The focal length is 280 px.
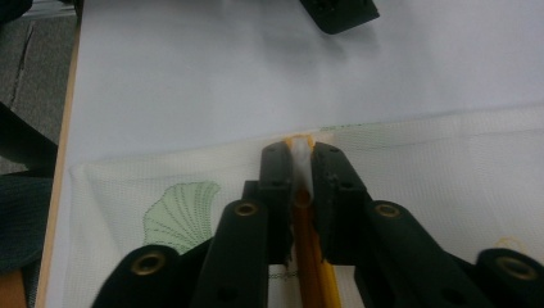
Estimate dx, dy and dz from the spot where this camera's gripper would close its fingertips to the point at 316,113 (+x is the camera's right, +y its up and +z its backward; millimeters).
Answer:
(14, 27, -30)

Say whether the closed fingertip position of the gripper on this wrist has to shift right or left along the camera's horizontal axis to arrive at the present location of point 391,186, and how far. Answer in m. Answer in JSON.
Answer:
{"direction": "right", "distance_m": 0.040}

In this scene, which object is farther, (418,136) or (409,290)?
(418,136)

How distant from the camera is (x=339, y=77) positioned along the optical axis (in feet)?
0.49

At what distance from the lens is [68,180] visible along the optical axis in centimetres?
13.2

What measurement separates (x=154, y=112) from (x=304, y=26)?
9.6 cm

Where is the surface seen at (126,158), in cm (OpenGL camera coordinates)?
(-6.9, -0.2, -13.3)

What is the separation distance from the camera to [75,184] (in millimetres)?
131

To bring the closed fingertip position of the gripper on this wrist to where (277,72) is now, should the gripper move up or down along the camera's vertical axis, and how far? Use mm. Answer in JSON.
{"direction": "up", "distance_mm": 50}

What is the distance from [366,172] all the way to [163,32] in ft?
0.44

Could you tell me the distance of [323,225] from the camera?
7.8cm

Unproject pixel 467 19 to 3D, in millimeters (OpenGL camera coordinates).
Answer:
(112, 77, -158)

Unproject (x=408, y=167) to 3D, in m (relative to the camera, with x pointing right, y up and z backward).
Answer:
(0.063, -0.006, -0.128)

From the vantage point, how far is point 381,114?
14.1 cm

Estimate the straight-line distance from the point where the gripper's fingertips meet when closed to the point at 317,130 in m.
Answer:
0.03

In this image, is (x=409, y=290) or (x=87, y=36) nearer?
(x=409, y=290)

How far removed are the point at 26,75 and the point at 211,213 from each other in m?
1.13

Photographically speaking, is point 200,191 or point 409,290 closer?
point 409,290

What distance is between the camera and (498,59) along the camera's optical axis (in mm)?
148

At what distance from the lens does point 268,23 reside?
16.0 cm

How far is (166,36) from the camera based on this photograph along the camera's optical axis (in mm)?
158

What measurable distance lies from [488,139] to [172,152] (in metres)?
0.15

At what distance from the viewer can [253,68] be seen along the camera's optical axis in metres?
0.15

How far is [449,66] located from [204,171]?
0.457 ft

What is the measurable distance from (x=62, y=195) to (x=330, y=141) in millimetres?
127
